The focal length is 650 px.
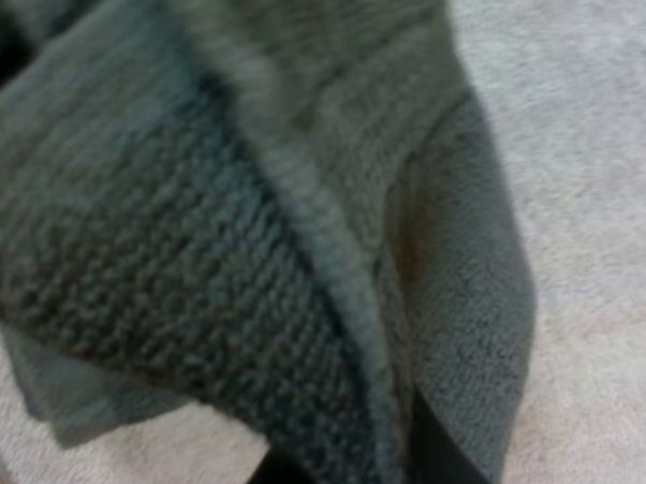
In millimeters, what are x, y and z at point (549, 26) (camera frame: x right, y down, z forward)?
(82, -78, 238)

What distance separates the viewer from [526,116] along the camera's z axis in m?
0.248

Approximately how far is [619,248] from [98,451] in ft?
0.769

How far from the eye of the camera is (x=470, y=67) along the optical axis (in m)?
0.232

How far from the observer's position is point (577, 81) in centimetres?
24.6

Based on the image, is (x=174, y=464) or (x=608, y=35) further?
(x=174, y=464)

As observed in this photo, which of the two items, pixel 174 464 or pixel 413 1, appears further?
pixel 174 464

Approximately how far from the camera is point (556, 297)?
0.906 feet

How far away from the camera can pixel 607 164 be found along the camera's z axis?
258 millimetres

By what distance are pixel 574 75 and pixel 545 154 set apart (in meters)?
0.030

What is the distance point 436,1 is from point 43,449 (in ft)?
0.763

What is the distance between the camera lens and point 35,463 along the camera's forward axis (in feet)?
0.909

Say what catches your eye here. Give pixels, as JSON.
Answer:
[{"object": "grey-green towel", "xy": [241, 253]}]

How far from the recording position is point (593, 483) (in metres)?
0.313

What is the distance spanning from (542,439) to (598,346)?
0.051 m

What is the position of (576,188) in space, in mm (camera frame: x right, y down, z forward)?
(101, -21, 260)

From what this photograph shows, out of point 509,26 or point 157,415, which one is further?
point 157,415

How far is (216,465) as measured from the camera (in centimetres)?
28.7
